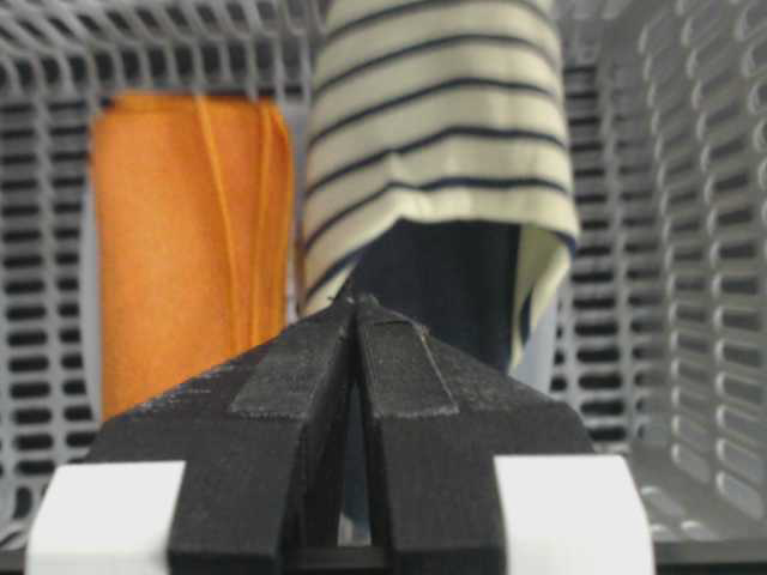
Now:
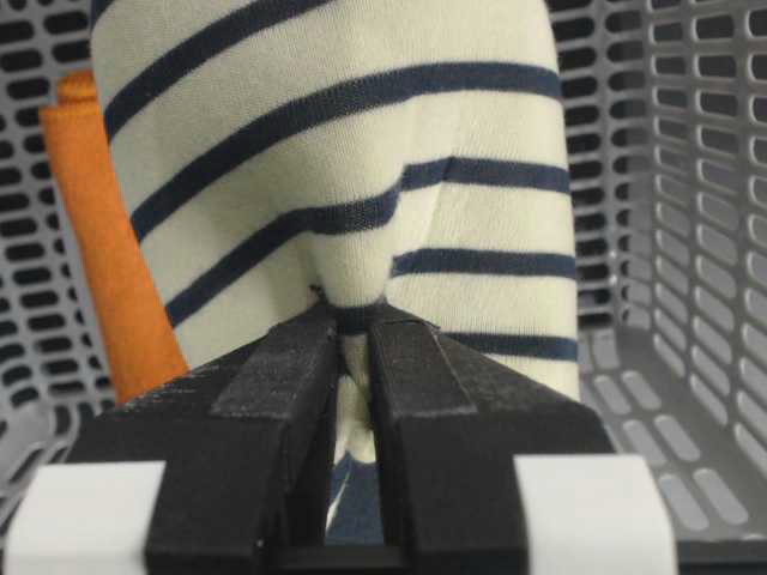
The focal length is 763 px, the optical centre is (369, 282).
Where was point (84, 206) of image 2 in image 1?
[116, 208]
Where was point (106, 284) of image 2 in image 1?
[120, 292]
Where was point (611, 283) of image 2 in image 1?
[625, 393]
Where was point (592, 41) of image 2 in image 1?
[602, 155]
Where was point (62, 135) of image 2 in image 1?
[111, 135]
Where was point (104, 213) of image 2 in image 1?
[135, 217]
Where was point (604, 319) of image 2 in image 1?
[618, 433]
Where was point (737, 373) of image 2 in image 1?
out of view
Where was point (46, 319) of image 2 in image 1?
[31, 387]
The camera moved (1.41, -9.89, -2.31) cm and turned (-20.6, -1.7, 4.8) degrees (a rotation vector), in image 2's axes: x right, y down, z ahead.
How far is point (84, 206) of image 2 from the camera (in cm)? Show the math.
Same point in image 1: (116, 208)
Lens distortion: small
With the camera's turn undone = (116, 208) rotated by (20.6, 1.7, -4.8) degrees = (99, -66)
Shift in y = -66 - 206 = -272 px
Pixels from centre = -66 - 282 = -348 px
Depth = (focal length * move down - pixels from centre * move ahead) / shift = (763 * (-9.89) - (-348) * (-2.31)) / (-272) = (-7546.07 - 803.88) / (-272) = -8349.95 / (-272) = 30.7 cm
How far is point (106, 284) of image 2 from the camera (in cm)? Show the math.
Same point in image 1: (120, 292)
Lens distortion: small
With the camera's turn undone = (120, 292) rotated by (20.6, 1.7, -4.8) degrees = (121, 30)
Shift in y = 30 - 284 = -254 px
Pixels from centre = 30 - 282 = -252 px
Depth = (focal length * move down - pixels from centre * move ahead) / shift = (763 * (-9.89) - (-252) * (-2.31)) / (-254) = (-7546.07 - 582.12) / (-254) = -8128.19 / (-254) = 32.0 cm
